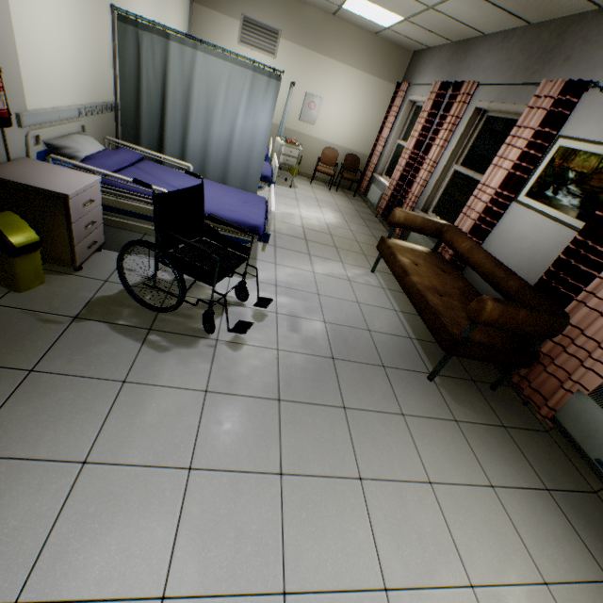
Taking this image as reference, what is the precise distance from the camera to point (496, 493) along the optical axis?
2.04m

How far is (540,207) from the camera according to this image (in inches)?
126

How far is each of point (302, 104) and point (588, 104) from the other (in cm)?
589

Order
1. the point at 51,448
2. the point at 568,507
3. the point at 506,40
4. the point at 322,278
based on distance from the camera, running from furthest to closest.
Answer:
the point at 506,40
the point at 322,278
the point at 568,507
the point at 51,448

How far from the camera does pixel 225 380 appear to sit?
2.13m

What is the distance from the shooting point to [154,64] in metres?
3.43

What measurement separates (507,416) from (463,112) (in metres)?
4.38

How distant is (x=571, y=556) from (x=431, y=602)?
111 cm

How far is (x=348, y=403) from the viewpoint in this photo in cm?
229

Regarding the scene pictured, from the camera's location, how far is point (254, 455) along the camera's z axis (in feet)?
5.79

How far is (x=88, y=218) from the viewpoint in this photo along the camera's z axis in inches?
98.3

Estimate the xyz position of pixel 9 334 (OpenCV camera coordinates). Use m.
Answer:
(-1.86, 0.21, 1.92)

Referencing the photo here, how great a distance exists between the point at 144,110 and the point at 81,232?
2098 millimetres

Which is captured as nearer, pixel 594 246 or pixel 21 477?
pixel 21 477

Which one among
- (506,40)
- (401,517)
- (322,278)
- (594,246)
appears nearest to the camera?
(401,517)

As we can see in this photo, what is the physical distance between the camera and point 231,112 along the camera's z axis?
3.76 m

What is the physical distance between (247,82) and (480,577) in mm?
4788

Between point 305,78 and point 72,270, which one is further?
point 305,78

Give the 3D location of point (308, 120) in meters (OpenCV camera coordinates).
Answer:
(0.17, -4.44, 7.38)

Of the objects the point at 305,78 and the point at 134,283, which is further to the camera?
the point at 305,78

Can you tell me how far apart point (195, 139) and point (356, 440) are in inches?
155

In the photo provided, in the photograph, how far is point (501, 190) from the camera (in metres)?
3.52

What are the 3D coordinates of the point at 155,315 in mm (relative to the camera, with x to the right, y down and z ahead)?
(-1176, 110, 2436)
